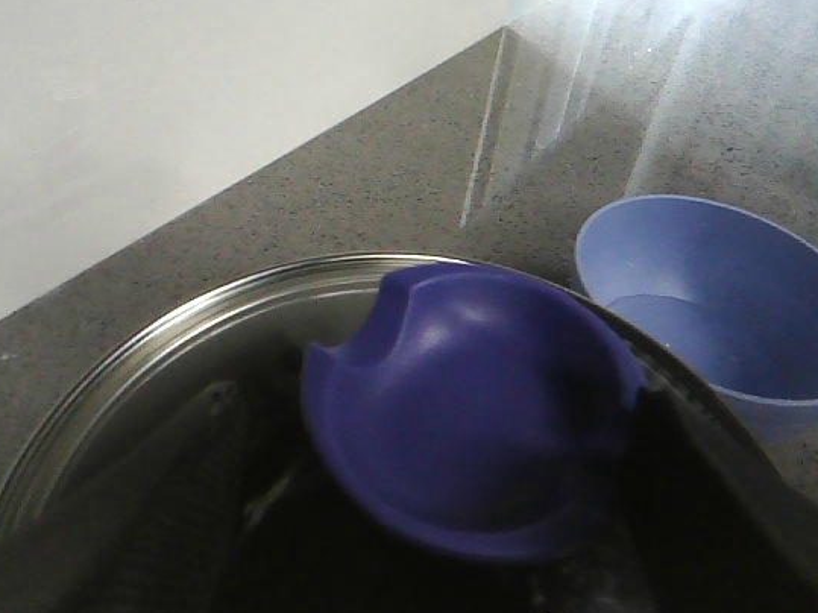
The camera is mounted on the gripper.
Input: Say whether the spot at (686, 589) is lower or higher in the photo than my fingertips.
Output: lower
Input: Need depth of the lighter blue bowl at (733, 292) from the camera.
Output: 436mm
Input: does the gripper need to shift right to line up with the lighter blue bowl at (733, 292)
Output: yes
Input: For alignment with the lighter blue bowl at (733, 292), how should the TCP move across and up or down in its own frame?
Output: right 174mm; down 116mm
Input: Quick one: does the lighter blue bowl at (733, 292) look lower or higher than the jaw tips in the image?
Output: higher
